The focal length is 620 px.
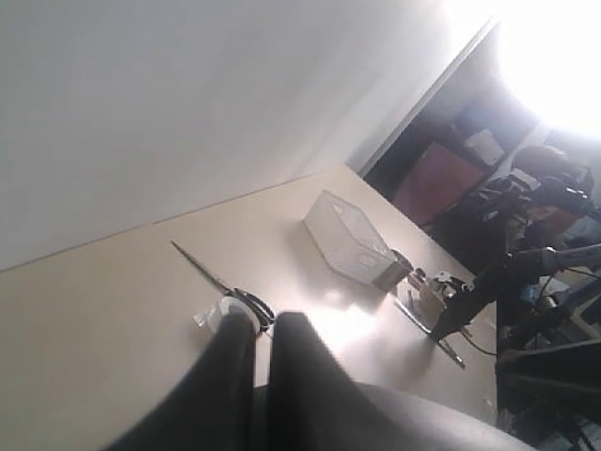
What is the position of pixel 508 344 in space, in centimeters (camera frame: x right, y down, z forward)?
(54.2, 31.0, 168.0)

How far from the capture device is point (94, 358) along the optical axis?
68.2 cm

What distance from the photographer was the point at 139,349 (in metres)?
0.741

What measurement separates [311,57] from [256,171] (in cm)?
32.2

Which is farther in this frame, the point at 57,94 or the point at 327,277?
the point at 327,277

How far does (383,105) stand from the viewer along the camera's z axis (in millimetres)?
1929

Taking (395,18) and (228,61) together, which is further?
(395,18)

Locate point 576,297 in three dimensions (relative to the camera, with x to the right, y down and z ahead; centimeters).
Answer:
(70.9, 18.5, 166.9)

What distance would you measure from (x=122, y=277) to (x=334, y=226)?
615mm

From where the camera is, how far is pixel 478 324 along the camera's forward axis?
166.3 centimetres

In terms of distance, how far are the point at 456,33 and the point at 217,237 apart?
1.279 meters

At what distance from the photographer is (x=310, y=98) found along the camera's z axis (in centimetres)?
120.9

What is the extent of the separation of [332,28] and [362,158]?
141.4cm

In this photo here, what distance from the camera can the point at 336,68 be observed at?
1.201 meters

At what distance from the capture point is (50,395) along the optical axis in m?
0.606

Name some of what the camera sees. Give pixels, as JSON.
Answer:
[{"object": "clear plastic box", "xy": [346, 236]}]

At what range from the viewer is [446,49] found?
2.086 metres

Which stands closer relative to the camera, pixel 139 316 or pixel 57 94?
pixel 57 94
